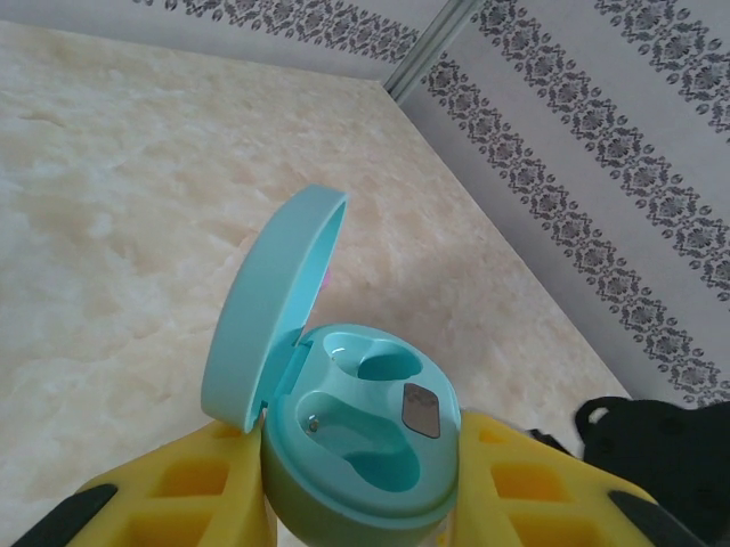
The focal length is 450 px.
Query: For point (x=653, y=227) and point (x=74, y=366), which is farther from the camera?
Result: Point (x=653, y=227).
Query: Does the camera see point (x=642, y=304) at a greater distance than point (x=40, y=378)? Answer yes or no.
Result: Yes.
Query: What is the distance between the camera and point (x=495, y=68)?
Result: 77.3 cm.
Query: Find the real distance, not the image one, between point (x=642, y=304) and point (x=495, y=68).
Result: 46.7 cm.
Query: How far away from the viewer does point (x=365, y=488) sit?
Result: 7.1 cm.
Query: Find the depth of point (x=115, y=254).
Result: 31.7 cm.
Query: Please determine how far apart point (x=115, y=254) and point (x=74, y=366) are.
Result: 8.9 cm.
